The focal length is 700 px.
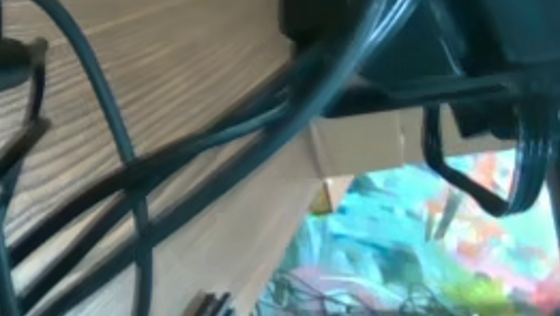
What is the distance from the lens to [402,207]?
8.565 feet

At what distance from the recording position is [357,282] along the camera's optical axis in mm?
2611

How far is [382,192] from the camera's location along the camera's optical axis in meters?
2.641

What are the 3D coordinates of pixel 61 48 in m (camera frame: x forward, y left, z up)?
(0.406, 0.133, 0.066)

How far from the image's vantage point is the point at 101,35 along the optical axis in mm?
451

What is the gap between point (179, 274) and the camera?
1.669 ft

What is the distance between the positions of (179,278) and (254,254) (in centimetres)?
16.0

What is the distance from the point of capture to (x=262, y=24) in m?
0.781

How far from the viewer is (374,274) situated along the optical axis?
260.6cm

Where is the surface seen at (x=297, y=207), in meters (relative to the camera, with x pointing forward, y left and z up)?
(0.804, -0.015, -0.056)

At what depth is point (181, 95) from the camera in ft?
1.821

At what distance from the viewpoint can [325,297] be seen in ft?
8.576

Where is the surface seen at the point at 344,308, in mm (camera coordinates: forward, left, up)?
(2592, -216, -540)
